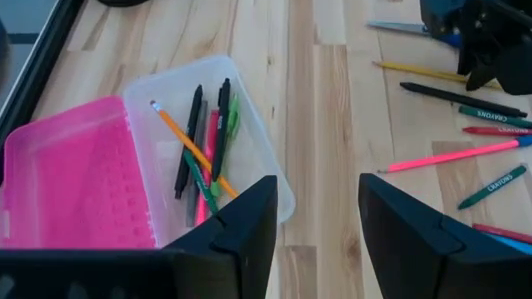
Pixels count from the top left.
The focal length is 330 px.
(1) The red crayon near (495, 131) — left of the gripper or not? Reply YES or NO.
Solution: NO
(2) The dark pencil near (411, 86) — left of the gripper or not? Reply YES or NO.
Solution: NO
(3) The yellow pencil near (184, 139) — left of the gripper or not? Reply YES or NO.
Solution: YES
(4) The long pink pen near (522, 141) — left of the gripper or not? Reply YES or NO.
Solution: NO
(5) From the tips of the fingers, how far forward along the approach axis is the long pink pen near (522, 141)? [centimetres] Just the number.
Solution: 23.4
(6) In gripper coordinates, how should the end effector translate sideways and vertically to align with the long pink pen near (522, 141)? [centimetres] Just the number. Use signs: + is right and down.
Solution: 24.5, 7.3
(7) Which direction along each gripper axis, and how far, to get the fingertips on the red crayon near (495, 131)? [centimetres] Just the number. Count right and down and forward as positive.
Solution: 22.1, 6.6, 24.7
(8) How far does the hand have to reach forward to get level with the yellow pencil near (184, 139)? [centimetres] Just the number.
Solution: 23.5
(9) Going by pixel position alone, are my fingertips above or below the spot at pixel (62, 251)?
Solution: above
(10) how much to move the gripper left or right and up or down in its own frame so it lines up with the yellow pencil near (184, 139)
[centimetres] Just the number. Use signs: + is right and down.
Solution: -12.7, 7.1
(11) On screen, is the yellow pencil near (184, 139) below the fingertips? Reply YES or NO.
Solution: NO
